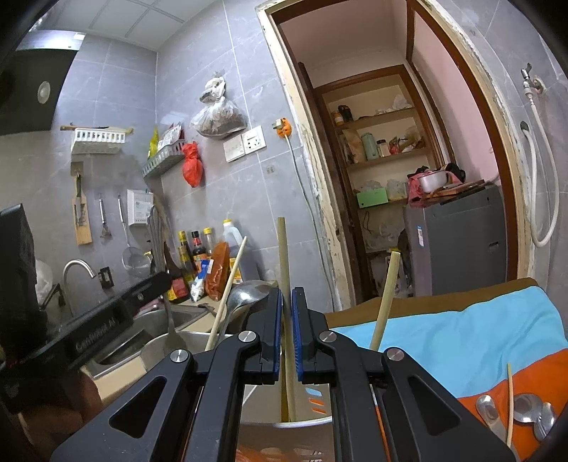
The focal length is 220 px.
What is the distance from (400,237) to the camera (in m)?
1.441

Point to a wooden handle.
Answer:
(227,291)

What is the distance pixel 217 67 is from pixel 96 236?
879mm

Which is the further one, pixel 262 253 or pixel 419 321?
pixel 262 253

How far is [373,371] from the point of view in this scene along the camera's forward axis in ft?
0.203

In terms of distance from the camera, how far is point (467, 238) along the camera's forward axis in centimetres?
73.7

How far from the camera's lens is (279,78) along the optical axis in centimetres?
63.0

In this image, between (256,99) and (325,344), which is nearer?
(325,344)

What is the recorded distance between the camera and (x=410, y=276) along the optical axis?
137.4 centimetres

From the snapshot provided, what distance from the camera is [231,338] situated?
0.075 meters

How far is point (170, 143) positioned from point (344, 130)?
4.993ft

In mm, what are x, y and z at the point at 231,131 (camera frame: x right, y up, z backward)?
(-178, 382, -709)

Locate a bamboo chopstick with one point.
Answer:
(283, 255)

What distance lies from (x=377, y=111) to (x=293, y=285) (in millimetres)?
1784

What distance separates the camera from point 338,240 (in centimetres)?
67.1

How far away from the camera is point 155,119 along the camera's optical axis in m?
0.943

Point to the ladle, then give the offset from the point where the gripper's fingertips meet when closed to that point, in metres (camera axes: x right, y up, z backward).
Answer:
(244, 293), offset (-0.034, -0.013, -0.060)

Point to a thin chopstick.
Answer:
[510,405]

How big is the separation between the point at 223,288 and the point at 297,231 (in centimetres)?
31.5

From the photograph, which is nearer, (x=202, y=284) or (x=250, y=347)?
(x=250, y=347)

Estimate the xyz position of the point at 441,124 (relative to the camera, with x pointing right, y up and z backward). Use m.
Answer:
(1.245, 0.878, -1.188)

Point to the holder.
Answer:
[301,426]
